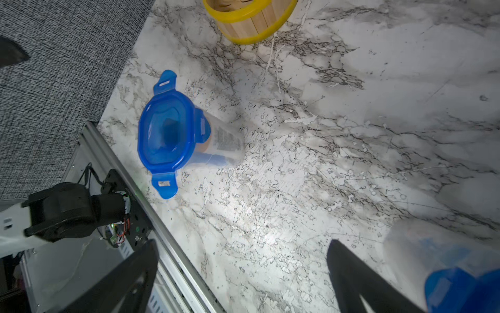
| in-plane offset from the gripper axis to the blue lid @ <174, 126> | left by 7.3 cm and up by 2.8 cm |
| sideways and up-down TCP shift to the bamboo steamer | right by 0.3 cm and up by 13.6 cm |
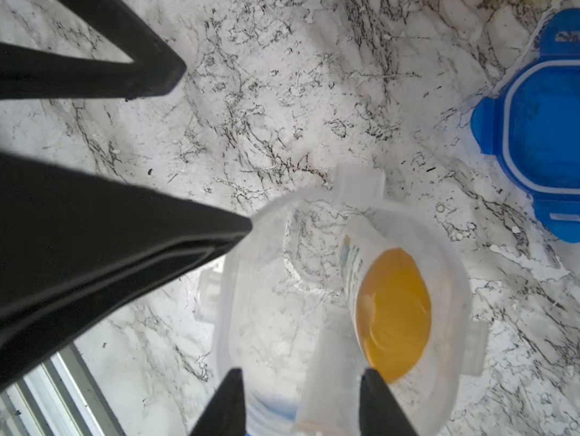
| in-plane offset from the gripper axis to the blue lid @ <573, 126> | right by 16.6 cm and up by 1.9 cm |
